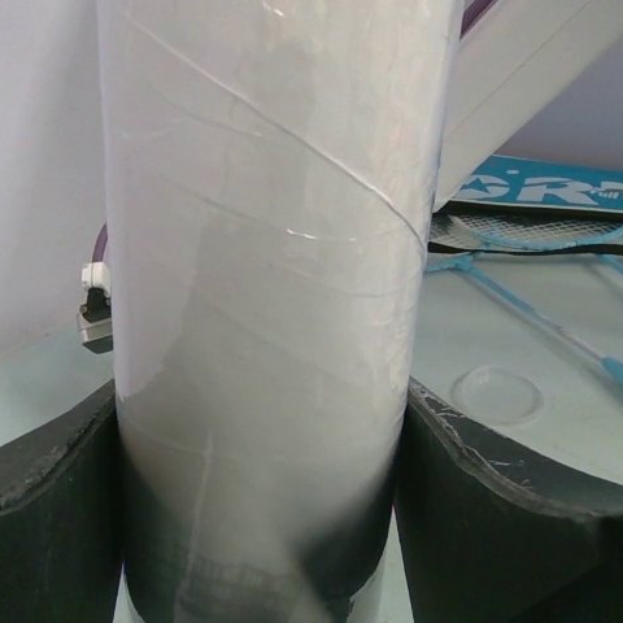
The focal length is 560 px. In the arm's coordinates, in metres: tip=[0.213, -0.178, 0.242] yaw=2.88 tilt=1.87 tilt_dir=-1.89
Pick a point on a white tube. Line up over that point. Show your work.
White tube: at (274, 96)
Where the gripper would land: below the picture
Error right in the picture ≈ 0.017 m
Error up in the picture ≈ -0.037 m (measured in the arm's xy plane; from this camera angle, the point appears above the landing spot)
Picture right, in the arm's axes = (cos(yaw), sin(yaw)) = (cos(2.88), sin(2.88)) = (-0.966, 0.259)
Picture up, in the arm's axes = (-sin(yaw), cos(yaw)) = (-0.259, -0.966)
Move = error right · picture right + error up · picture up = 0.017 · (-0.966, 0.259) + (-0.037) · (-0.259, -0.966) = (-0.007, 0.040) m
Goal = tip + move = (0.213, -0.178) + (-0.007, 0.040) = (0.206, -0.138) m
Length of the move = √((-0.007)² + 0.040²) = 0.041 m
Lined up to begin with (within 0.02 m)? 0.041 ≥ 0.02, so no
